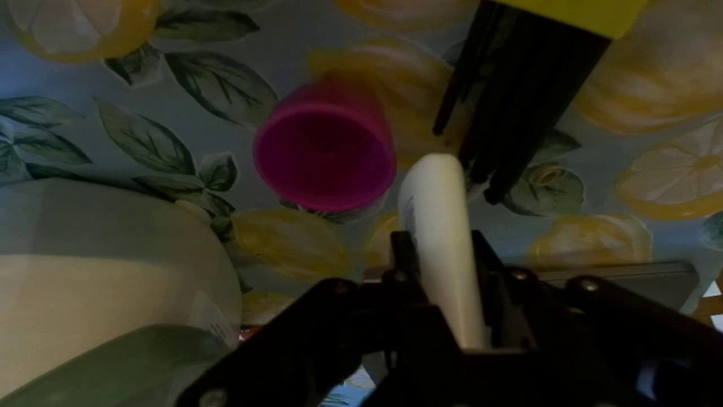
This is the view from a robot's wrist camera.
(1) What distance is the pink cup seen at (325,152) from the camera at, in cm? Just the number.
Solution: 18.8
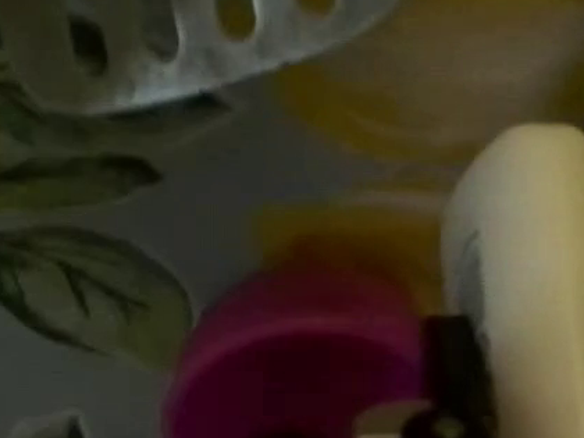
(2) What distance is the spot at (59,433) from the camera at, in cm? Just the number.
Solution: 25.2
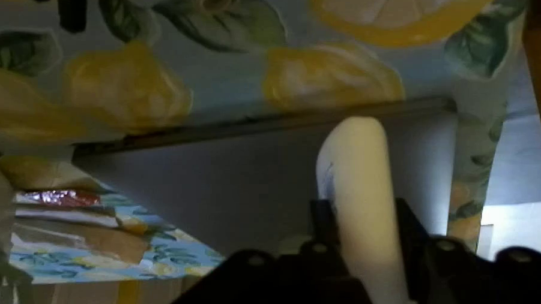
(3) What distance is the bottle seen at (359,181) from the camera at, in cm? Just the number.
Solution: 15.4
